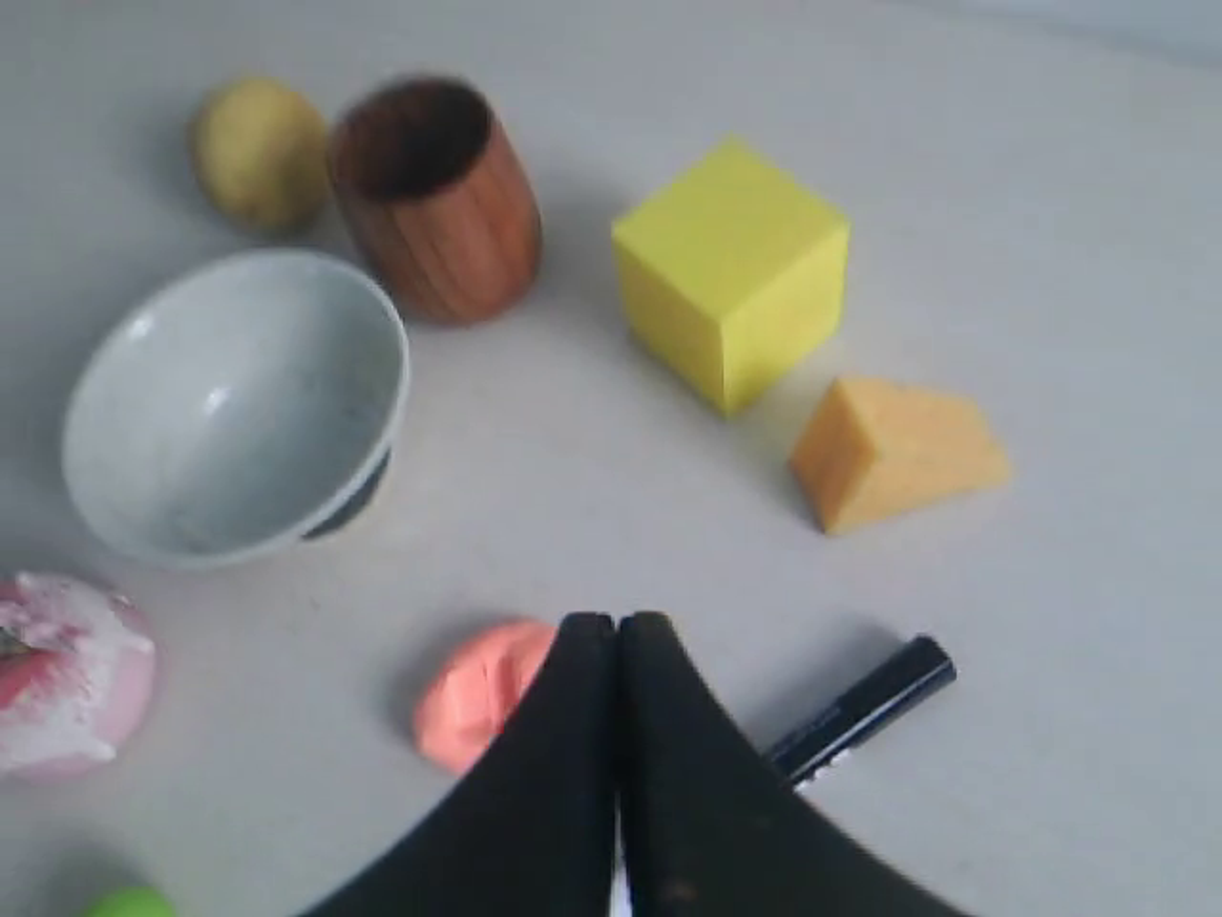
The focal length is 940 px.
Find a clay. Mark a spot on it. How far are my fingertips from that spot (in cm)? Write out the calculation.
Where the fingertips would meet: pixel (619, 686), depth ≈ 12.0 cm
Clay: pixel (480, 690), depth ≈ 31.0 cm
Forward = object depth - fingertip depth = 31.0 - 12.0 = 19.0 cm
Right of the fingertips ≈ -4.3 cm
Down from the fingertips ≈ 5.5 cm
Total distance = √(forward² + right² + down²) = √(19.0² + (-4.3)² + 5.5²) = 20.2 cm
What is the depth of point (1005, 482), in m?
0.338
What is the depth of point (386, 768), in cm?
32.1
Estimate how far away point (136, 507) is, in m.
0.347
